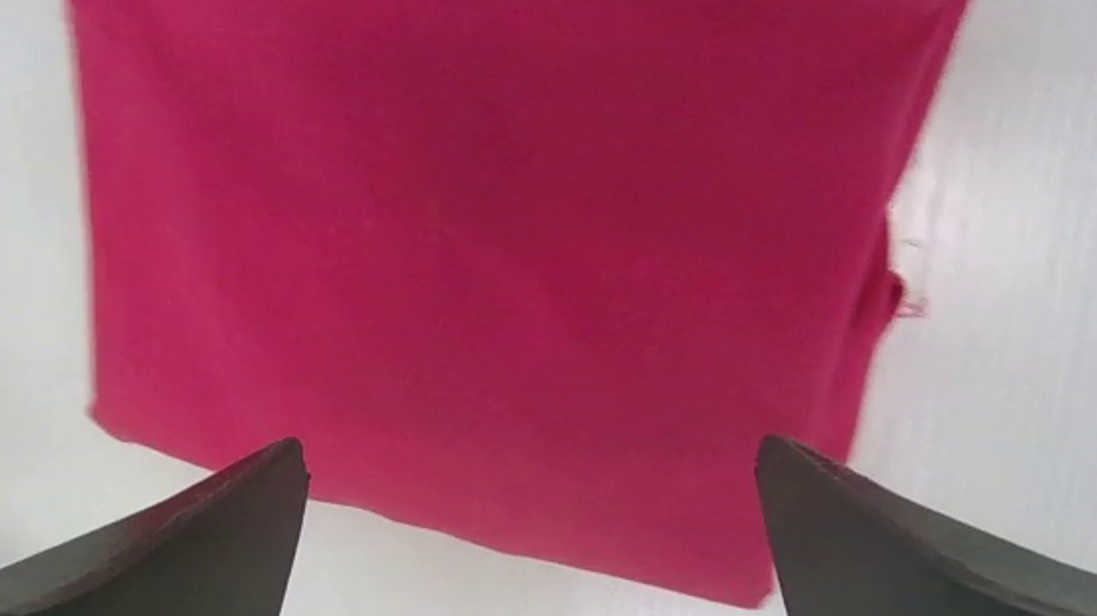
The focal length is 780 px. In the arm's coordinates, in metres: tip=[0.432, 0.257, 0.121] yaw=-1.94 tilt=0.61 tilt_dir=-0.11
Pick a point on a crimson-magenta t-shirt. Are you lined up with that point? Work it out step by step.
Crimson-magenta t-shirt: at (495, 196)
Where the gripper would land if it went straight down: (575, 346)
Gap right in the image ≈ -0.023 m
Gap up in the image ≈ 0.041 m
Image right, in the arm's axes = (cos(yaw), sin(yaw)) = (cos(-1.94), sin(-1.94)) = (-0.361, -0.933)
Image up, in the arm's axes = (-sin(yaw), cos(yaw)) = (0.933, -0.361)
Move = gap right * image right + gap up * image up = -0.023 * (-0.361, -0.933) + 0.041 * (0.933, -0.361) = (0.047, 0.007) m
Target = tip + move = (0.432, 0.257) + (0.047, 0.007) = (0.479, 0.264) m
Distance to move = sqrt(0.047^2 + 0.007^2) = 0.048 m
Lined up (within 0.02 m)? 0.048 >= 0.02, so no
